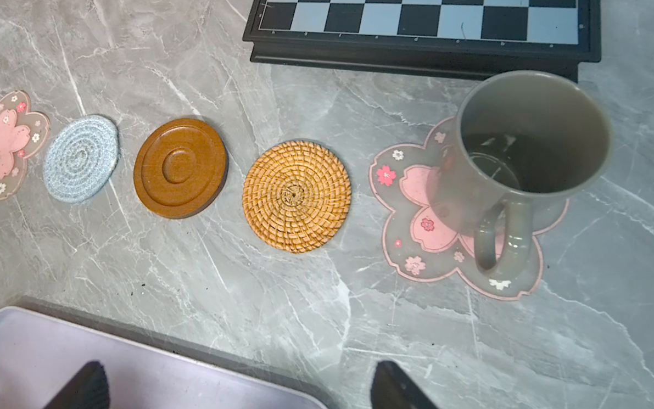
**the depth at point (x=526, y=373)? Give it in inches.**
13 in

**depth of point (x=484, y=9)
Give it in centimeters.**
38 cm

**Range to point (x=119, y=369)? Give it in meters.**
0.33 m

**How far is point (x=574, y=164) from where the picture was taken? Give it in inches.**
11 in

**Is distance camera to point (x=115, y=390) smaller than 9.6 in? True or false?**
False

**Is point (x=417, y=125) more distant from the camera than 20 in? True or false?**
False

